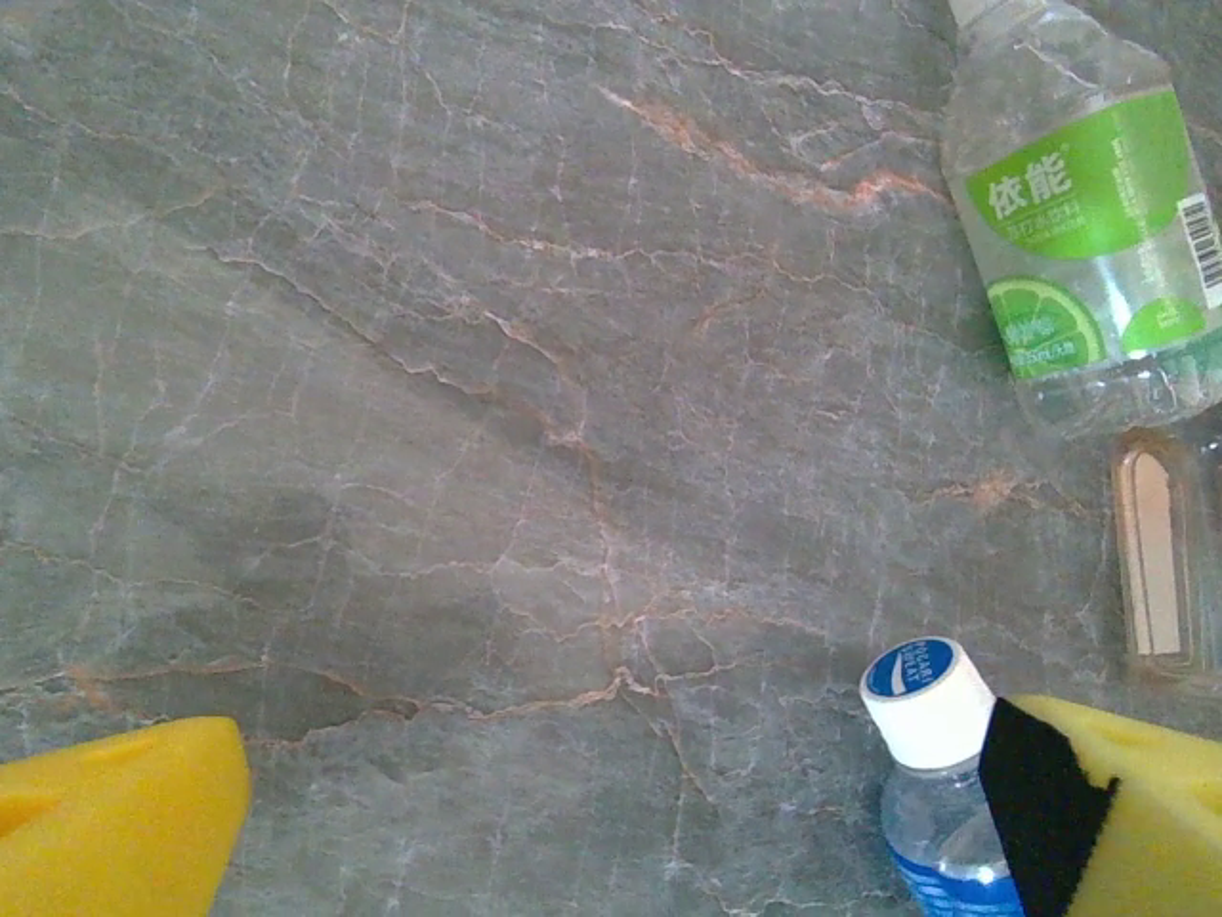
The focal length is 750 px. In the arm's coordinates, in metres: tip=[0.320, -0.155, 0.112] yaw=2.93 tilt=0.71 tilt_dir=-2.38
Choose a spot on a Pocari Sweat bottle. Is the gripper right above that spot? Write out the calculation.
Pocari Sweat bottle: pixel (927, 698)
Spot straight below the gripper: (439, 645)
Offset right in the image: about 0.125 m
Offset up in the image: about -0.018 m
Image right, in the arm's axes = (cos(yaw), sin(yaw)) = (cos(2.93), sin(2.93)) = (-0.978, 0.210)
Image up, in the arm's axes = (-sin(yaw), cos(yaw)) = (-0.210, -0.978)
Move = offset right * image right + offset up * image up = 0.125 * (-0.978, 0.210) + (-0.018) * (-0.210, -0.978) = (-0.118, 0.044) m
New position = tip + move = (0.320, -0.155) + (-0.118, 0.044) = (0.202, -0.111) m
Distance to move = sqrt((-0.118)^2 + 0.044^2) = 0.126 m
Lined up (within 0.02 m)? 0.126 >= 0.02, so no
